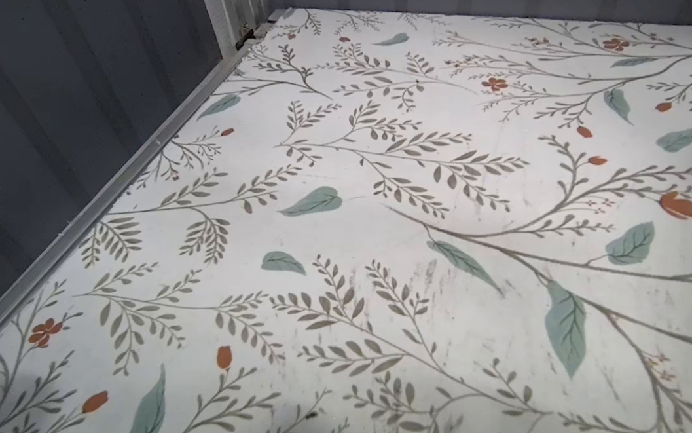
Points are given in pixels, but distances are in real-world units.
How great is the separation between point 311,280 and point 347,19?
24.8 cm

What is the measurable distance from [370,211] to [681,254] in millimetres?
138

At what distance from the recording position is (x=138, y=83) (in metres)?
0.366

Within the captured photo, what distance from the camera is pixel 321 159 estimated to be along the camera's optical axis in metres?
0.255

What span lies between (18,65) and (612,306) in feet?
1.120

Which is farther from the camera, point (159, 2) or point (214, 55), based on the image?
point (214, 55)

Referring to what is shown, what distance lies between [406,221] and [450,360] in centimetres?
7.1

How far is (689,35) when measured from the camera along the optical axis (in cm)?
29.7

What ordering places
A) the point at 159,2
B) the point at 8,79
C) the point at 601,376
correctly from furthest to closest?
the point at 159,2, the point at 8,79, the point at 601,376

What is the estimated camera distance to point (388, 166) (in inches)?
9.60

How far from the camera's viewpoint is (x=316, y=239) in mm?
214

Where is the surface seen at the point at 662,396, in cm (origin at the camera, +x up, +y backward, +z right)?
(-5.9, -14.3, 11.0)

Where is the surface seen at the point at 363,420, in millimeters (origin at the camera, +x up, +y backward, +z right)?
(-68, -151, 6)

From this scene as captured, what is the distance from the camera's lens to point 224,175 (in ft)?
0.838

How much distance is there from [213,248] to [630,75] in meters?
0.267

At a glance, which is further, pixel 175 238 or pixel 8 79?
pixel 8 79

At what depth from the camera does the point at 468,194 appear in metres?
0.222

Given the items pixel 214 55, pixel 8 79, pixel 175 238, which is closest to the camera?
pixel 175 238

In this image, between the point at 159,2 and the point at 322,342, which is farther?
the point at 159,2

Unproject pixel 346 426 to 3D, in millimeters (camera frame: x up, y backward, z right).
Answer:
(-70, -151, 0)

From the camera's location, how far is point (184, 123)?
296 millimetres

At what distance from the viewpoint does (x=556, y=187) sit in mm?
218

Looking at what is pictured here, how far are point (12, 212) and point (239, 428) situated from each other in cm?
22.4
